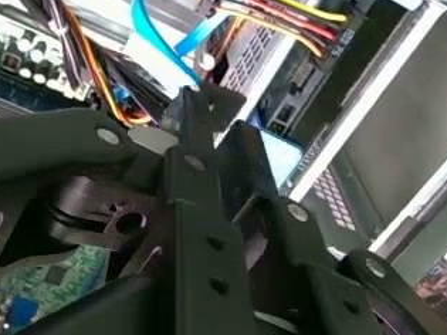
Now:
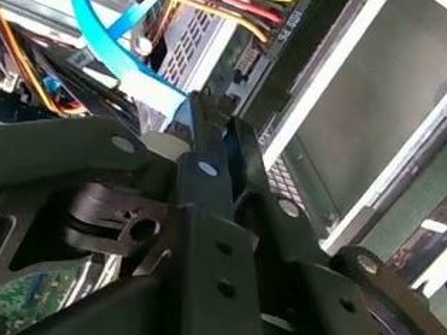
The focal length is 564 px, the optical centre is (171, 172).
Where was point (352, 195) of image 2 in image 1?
[397, 208]
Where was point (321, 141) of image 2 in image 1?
[369, 155]
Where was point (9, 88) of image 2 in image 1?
[81, 97]
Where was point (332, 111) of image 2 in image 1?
[383, 132]
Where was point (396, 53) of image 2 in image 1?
[446, 77]
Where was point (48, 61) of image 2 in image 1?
[120, 73]
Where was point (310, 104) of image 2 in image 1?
[359, 117]
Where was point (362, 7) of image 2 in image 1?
[411, 29]
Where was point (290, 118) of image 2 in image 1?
[339, 130]
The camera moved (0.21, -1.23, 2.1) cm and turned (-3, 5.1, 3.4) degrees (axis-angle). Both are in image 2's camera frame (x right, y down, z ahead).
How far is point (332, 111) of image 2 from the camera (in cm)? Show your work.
Same point in image 1: (383, 132)
Lens distortion: small
With the camera's turn undone = (383, 132) rotated by (3, -5.1, -3.4) degrees = (325, 93)
Shift in y = 93 - 111 = -18 px
Pixels from centre = 93 - 172 = -79 px
Depth = (focal length * move down - pixels from centre * move ahead) / shift = (564 * (-1.23) - (-79) * 2.1) / (-18) = (-693.72 - (-165.9)) / (-18) = -527.82 / (-18) = 29.3 cm
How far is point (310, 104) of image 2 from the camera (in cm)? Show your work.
Same point in image 1: (359, 117)
Lens distortion: small
With the camera's turn undone = (359, 117) rotated by (3, -5.1, -3.4) degrees = (301, 79)
Shift in y = 79 - 104 = -25 px
Pixels from centre = 79 - 172 = -93 px
Depth = (focal length * move down - pixels from centre * move ahead) / shift = (564 * (-1.23) - (-93) * 2.1) / (-25) = (-693.72 - (-195.3)) / (-25) = -498.42 / (-25) = 19.9 cm
